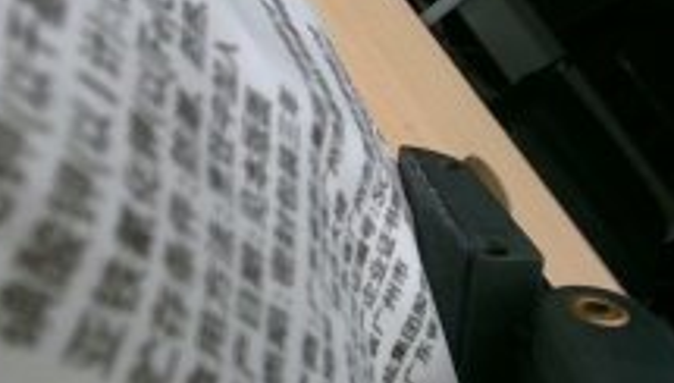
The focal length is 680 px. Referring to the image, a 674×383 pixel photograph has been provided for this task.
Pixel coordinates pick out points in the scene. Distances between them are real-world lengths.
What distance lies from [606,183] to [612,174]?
37 millimetres

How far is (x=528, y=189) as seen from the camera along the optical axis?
0.521 m

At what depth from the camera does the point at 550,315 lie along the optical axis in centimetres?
8.4

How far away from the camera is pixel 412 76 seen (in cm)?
47.2

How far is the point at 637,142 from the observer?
1.346 m

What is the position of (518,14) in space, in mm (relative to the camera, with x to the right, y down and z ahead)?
(416, -412, 1611)

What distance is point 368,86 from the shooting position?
1.381ft

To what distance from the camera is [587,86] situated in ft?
4.027

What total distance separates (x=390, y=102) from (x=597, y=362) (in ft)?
1.194

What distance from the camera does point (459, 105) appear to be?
50.5cm

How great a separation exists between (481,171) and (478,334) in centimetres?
39.7

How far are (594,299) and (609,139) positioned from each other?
1.378m

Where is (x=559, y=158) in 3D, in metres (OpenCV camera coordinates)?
(0.392, -0.060, 1.260)

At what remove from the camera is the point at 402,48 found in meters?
0.483

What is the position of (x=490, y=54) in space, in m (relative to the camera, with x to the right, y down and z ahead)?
(0.355, -0.321, 1.630)

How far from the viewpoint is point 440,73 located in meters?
0.508
